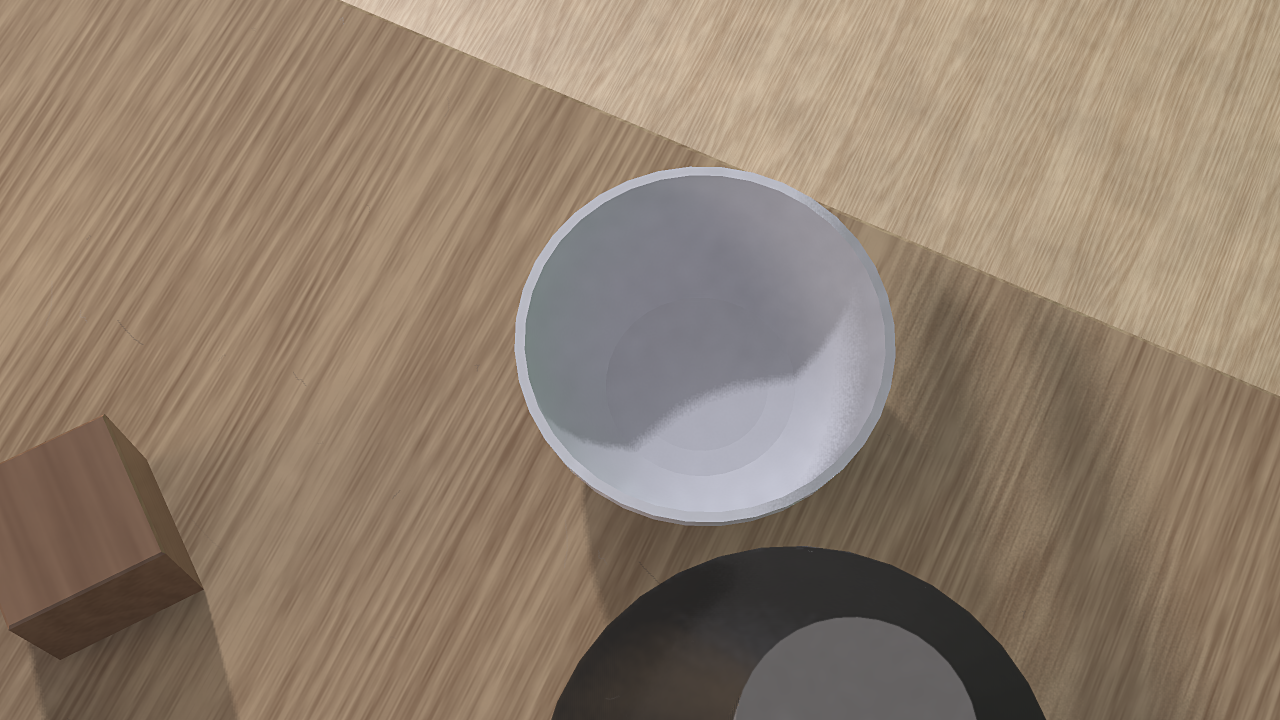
[request] Report the depth value at the cube located at (86, 541). Use millimetres.
[reply] 490
[request] Report the depth value at point (563, 577). Use millimetres.
[reply] 535
[request] Report the depth value at the bowl located at (704, 345). Use millimetres.
[reply] 557
[request] Report the depth value at point (528, 342). Use millimetres.
[reply] 516
[request] Report the depth value at point (23, 535). Use millimetres.
[reply] 491
